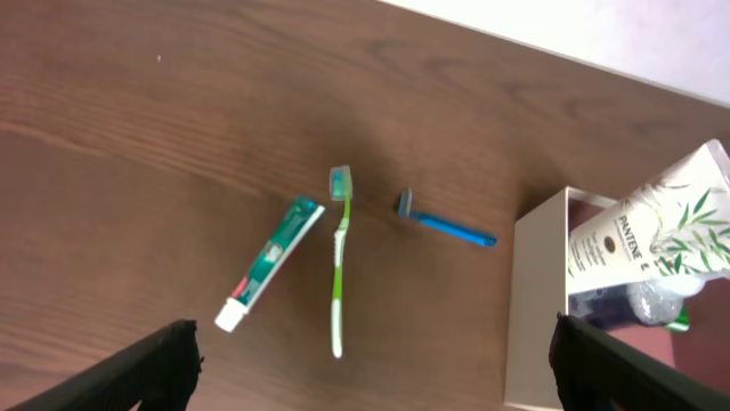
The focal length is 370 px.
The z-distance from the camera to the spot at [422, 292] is 368 millimeters.
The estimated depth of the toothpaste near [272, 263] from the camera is 336 millimeters.
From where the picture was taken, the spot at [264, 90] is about 436 millimeters away.
